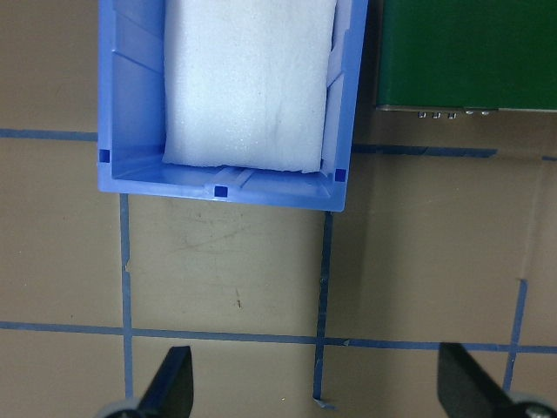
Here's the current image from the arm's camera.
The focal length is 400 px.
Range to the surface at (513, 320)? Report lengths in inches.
19.3
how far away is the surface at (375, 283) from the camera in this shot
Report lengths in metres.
0.482
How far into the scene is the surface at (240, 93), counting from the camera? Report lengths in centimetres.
41.0
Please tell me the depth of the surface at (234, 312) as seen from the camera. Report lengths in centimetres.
49.1
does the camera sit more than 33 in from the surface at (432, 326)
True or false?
false
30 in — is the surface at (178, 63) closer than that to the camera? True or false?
true
